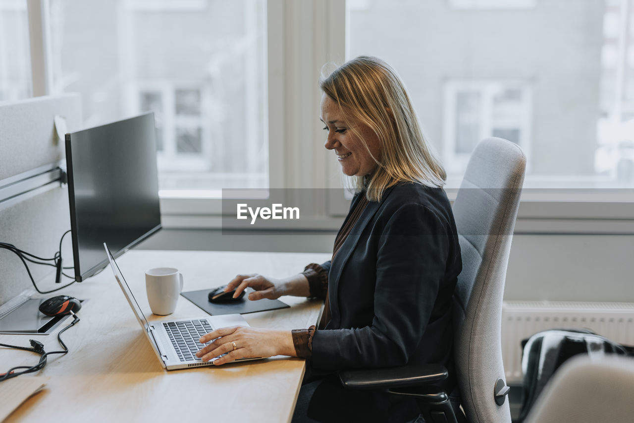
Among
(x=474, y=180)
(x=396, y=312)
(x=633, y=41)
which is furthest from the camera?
(x=633, y=41)

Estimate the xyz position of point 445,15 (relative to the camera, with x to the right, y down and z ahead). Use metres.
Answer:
(0.44, -0.67, 2.04)

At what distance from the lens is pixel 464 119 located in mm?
2131

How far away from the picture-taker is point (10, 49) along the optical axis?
2.22m

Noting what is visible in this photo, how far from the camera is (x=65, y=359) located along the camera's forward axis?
1.09 meters

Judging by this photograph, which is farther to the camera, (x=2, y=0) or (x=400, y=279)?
(x=2, y=0)

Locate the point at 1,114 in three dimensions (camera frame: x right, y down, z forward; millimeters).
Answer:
(-710, -217, 1341)

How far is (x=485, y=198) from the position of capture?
118cm

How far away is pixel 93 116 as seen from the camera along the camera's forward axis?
2.21 metres

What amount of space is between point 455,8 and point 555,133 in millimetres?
557

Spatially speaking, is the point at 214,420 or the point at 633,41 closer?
the point at 214,420

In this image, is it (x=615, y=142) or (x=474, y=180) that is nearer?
(x=474, y=180)

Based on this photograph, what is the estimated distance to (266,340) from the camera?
3.59 ft

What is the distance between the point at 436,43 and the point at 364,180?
2.84 feet

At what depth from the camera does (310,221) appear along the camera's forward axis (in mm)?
2096

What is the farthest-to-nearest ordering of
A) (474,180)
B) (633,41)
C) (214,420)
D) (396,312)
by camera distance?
1. (633,41)
2. (474,180)
3. (396,312)
4. (214,420)

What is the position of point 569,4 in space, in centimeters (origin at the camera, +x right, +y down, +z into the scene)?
(85, -70, 201)

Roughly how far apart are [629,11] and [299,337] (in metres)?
1.69

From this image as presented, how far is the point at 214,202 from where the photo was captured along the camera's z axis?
2137mm

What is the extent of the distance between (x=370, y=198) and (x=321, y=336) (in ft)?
1.01

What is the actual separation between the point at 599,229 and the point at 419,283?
124 cm

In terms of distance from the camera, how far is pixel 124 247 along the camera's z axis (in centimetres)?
149

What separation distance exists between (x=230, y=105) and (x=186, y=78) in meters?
0.19
